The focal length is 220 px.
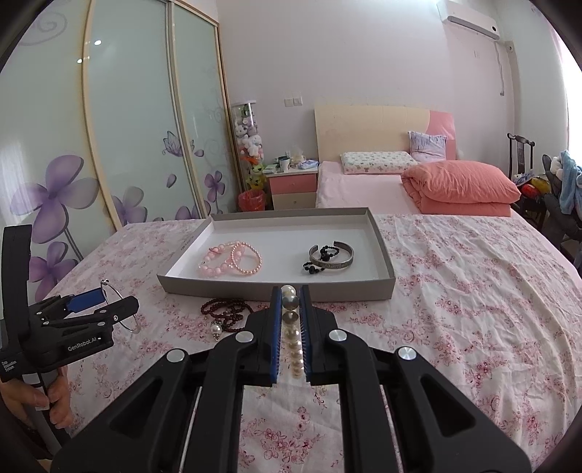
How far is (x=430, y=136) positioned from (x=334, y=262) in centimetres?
212.2

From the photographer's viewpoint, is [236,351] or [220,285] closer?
[236,351]

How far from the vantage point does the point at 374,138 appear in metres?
1.90

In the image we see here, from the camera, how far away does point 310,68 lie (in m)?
1.72

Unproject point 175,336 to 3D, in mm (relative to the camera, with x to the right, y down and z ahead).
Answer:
(-140, 122, 228)

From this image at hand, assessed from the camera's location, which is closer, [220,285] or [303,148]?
[220,285]

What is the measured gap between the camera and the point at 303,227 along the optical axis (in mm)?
424

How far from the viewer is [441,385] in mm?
43

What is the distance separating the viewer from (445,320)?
0.20 m

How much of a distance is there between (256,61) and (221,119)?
2.376 feet

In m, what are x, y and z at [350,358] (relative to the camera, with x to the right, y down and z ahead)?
(0.019, 0.039, 0.062)

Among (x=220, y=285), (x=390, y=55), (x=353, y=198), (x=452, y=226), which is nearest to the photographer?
(x=220, y=285)

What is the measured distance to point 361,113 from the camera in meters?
1.82

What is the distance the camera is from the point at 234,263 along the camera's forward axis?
328 mm

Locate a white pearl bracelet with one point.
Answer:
[291,328]

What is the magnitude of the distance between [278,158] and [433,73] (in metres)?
1.94

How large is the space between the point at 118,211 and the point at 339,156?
187.8 centimetres

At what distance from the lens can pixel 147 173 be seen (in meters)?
1.10
